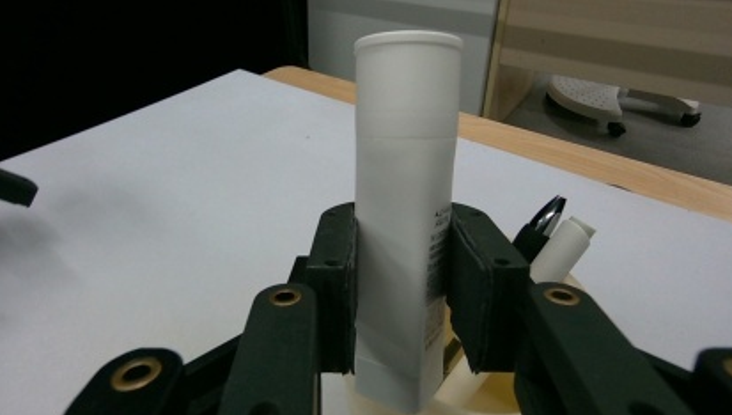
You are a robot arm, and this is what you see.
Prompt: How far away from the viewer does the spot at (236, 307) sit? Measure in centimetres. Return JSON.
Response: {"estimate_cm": 26.6}

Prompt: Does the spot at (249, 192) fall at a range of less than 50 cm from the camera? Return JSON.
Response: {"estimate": true}

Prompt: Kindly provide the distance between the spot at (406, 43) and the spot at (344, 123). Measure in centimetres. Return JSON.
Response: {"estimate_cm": 39.7}

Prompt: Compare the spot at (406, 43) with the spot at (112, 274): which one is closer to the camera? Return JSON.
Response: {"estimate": "spot at (406, 43)"}

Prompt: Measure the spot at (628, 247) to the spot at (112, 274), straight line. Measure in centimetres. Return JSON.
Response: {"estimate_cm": 39.7}

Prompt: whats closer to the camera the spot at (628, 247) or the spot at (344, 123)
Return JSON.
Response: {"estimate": "spot at (628, 247)"}

